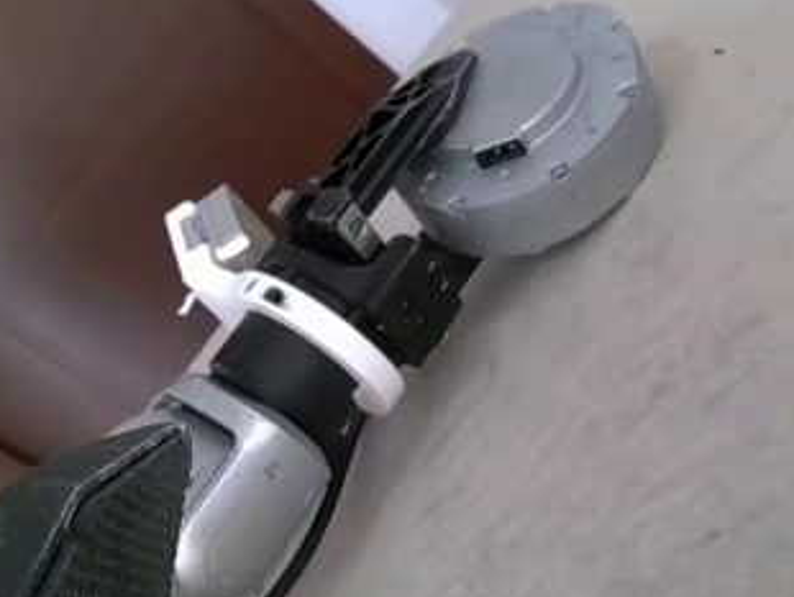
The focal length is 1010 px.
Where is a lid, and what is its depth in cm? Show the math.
Position in the image: (539, 126)
Opposite edges: (482, 257), (602, 8)
Size in pixels = sqrt((602 - 482)^2 + (257 - 8)^2) = 276 px
True size ≈ 9.7 cm
Distance = focal length * true size / size in pixels = 1010 * 9.7 / 276 = 35.5 cm
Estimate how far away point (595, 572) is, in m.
0.251
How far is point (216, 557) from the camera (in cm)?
31.0
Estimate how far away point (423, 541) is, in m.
0.326
